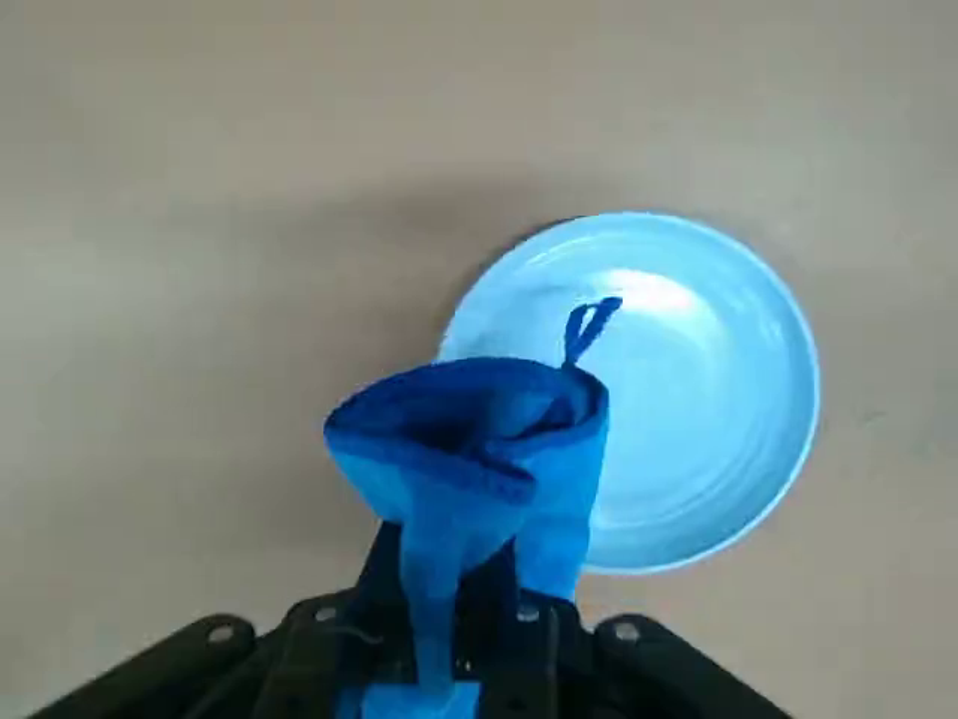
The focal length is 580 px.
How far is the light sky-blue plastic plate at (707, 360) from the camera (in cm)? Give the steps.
Actual size ≈ 19.1 cm
Edges: (547, 230), (755, 523)
Size in the image = √((755 − 547)² + (523 − 230)²) = 359 px
Depth = focal length × actual size ÷ size in the image = 580 × 19.1 ÷ 359 = 30.9 cm
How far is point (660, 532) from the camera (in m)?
0.328
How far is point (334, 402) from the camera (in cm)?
34.6
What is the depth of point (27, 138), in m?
0.328
